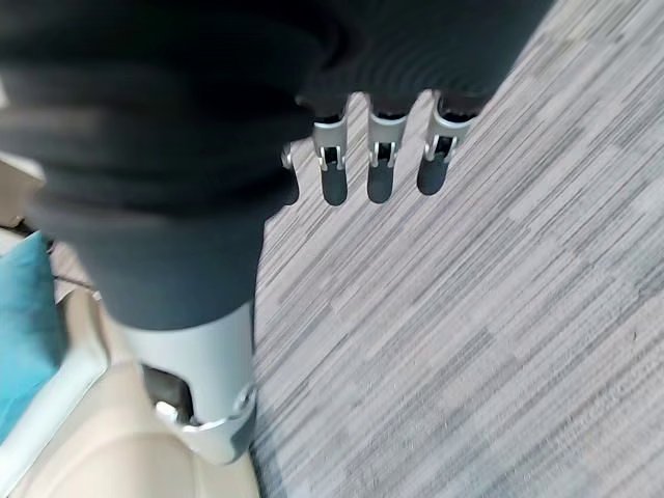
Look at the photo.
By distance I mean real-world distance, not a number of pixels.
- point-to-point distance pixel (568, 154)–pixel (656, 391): 418 millimetres
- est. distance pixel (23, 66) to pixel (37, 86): 2 millimetres
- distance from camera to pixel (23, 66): 38 millimetres
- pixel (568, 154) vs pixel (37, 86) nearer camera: pixel (37, 86)
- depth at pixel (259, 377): 874 millimetres
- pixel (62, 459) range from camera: 615 millimetres
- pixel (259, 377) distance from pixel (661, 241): 834 millimetres
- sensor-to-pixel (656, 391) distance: 399 millimetres
